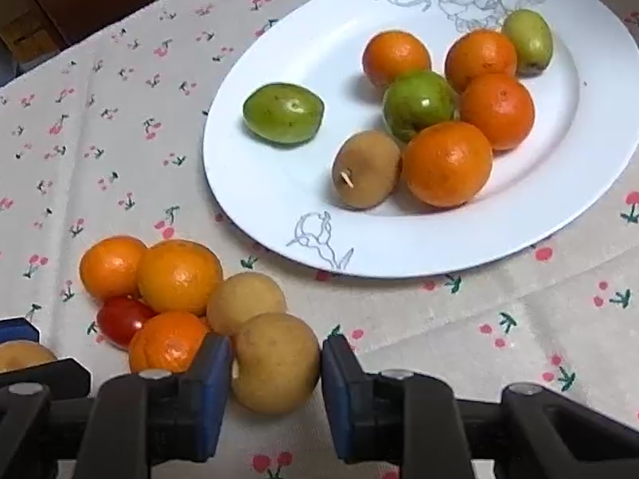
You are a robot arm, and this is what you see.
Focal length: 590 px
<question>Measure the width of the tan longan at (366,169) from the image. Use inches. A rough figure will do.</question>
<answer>The tan longan at (366,169): about 1 inch.</answer>
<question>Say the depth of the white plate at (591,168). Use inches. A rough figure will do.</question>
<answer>8 inches from the camera.</answer>
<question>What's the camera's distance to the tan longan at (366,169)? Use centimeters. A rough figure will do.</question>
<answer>The tan longan at (366,169) sits about 22 centimeters away.</answer>
